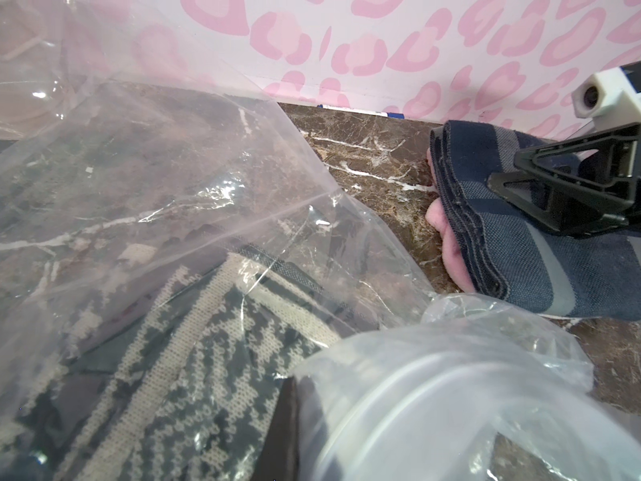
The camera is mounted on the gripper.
- the surface at (201,154) camera distance: 10.6 in.
- the surface at (361,106) observed depth: 16.7 in.
- the navy striped blanket at pixel (548,257) depth: 10.9 in.
- camera-nearest of the surface at (221,321) and the surface at (259,211): The surface at (221,321).
- more distant: the surface at (160,175) or the surface at (279,81): The surface at (279,81).
